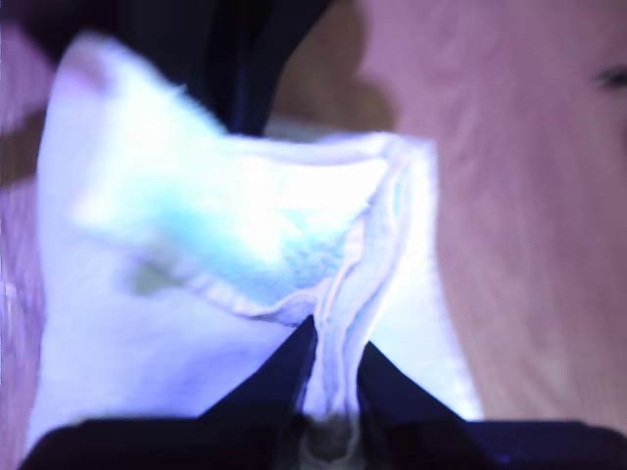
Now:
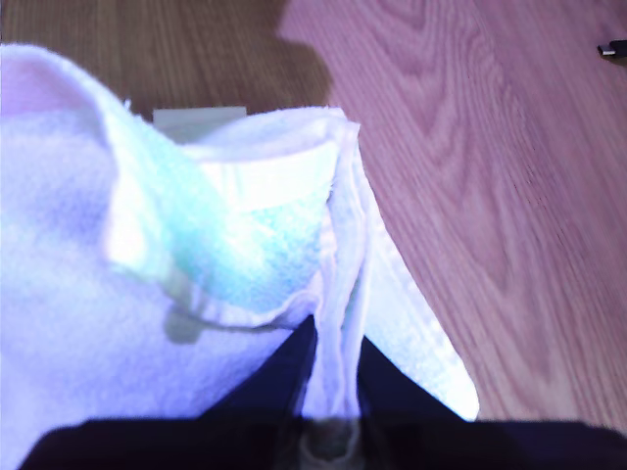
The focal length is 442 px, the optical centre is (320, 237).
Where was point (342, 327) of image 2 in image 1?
moved
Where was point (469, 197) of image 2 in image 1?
[489, 201]
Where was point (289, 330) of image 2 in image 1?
moved
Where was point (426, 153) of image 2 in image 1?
[455, 159]
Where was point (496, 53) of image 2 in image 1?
[518, 76]
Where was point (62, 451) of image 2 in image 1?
on the gripper
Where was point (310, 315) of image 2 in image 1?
moved
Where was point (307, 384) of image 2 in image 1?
on the gripper
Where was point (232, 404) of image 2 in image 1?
on the gripper
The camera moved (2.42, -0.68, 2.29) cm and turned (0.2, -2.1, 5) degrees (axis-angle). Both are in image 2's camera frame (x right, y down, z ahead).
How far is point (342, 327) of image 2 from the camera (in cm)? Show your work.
In image 1: it moved, so can't triangulate
Depth ≈ 11.5 cm
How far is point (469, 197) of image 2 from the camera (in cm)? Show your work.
In image 1: (489, 201)
Lens distortion: small
Corrected for the turn = (489, 201) rotated by (-0.2, 2.1, -5) degrees = (504, 187)
Disparity in x = 504 − 469 = 35 px
Pixels from centre = 504 − 320 = 184 px
Depth = (focal length × move right − pixels from centre × move ahead) / disparity = (442 × 2.42 − 184 × 2.29) / 35 = (1069.64 − 421.36) / 35 = 648.28 / 35 = 18.5 cm
